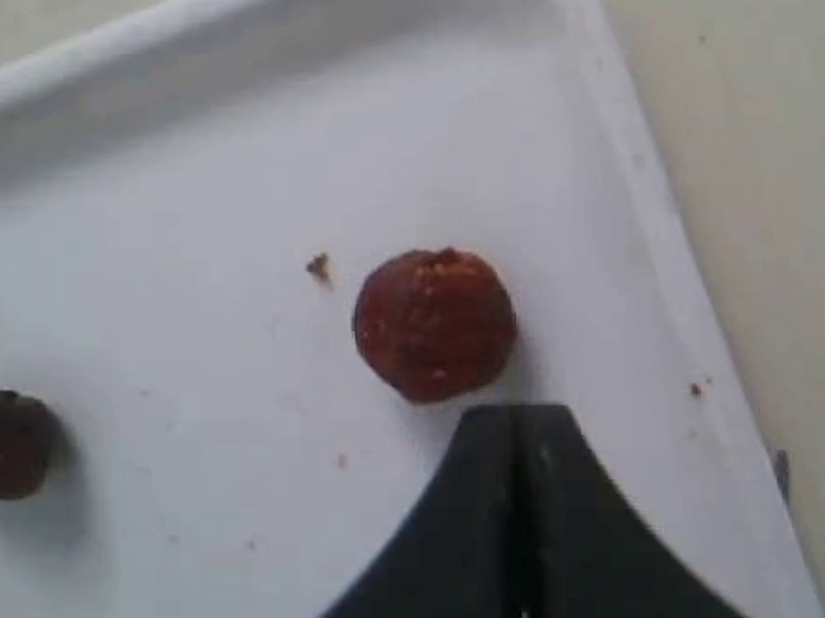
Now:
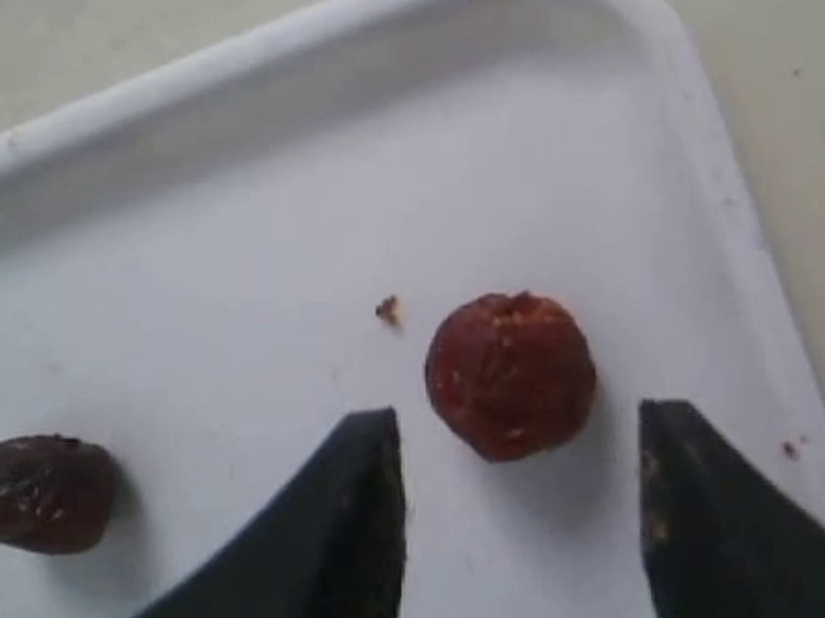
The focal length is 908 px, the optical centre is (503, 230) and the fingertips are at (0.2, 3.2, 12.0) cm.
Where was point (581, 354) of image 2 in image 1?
[501, 304]
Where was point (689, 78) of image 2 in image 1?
[600, 45]
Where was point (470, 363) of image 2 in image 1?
[394, 312]
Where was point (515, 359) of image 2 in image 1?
[437, 308]
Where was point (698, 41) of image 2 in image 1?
[609, 9]
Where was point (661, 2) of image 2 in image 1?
out of view
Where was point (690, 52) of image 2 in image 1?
[602, 20]
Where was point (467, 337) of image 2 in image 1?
[391, 289]
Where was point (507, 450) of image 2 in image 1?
[431, 391]
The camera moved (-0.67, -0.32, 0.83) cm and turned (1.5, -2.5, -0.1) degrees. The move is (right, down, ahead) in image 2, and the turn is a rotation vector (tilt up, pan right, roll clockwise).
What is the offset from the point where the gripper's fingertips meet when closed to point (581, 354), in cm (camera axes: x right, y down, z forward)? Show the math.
Same point in image 1: (501, 304)
Lens distortion: small
Corrected for the turn = (501, 304) rotated by (-1.5, 2.5, 0.1) degrees = (541, 328)
Disparity in x = 541 − 581 = -40 px
Pixels from centre = 541 − 503 = 38 px
Depth = (focal length × move right − pixels from centre × move ahead) ÷ disparity = (908 × (-0.67) − 38 × 0.83) ÷ (-40) = (-608.36 − 31.54) ÷ (-40) = -639.9 ÷ (-40) = 16.0 cm
Right of the camera = (x − centre x) × depth ÷ focal length = (581 − 503) × 16.0 ÷ 908 = 1.4 cm
Down from the camera = (y − centre y) × depth ÷ focal length = (354 − 230) × 16.0 ÷ 908 = 2.2 cm
Offset = (right, down, depth) − fingertips = (1.4, 2.2, 16.0) − (0.2, 3.2, 12.0) = (1.2, -1.0, 4.0) cm
Between the fingers? no
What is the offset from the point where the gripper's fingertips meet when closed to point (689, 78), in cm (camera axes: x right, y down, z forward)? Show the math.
Same point in image 1: (600, 45)
Lens distortion: small
Corrected for the turn = (600, 45) rotated by (-1.5, 2.5, 0.1) degrees = (640, 69)
Disparity in x = 640 − 689 = -49 px
Pixels from centre = 640 − 503 = 137 px
Depth = (focal length × move right − pixels from centre × move ahead) ÷ disparity = (908 × (-0.67) − 137 × 0.83) ÷ (-49) = (-608.36 − 113.71) ÷ (-49) = -722.07 ÷ (-49) = 14.7 cm
Right of the camera = (x − centre x) × depth ÷ focal length = (689 − 503) × 14.7 ÷ 908 = 3.0 cm
Down from the camera = (y − centre y) × depth ÷ focal length = (78 − 230) × 14.7 ÷ 908 = -2.5 cm
Offset = (right, down, depth) − fingertips = (3.0, -2.5, 14.7) − (0.2, 3.2, 12.0) = (2.8, -5.7, 2.7) cm
Between the fingers? no
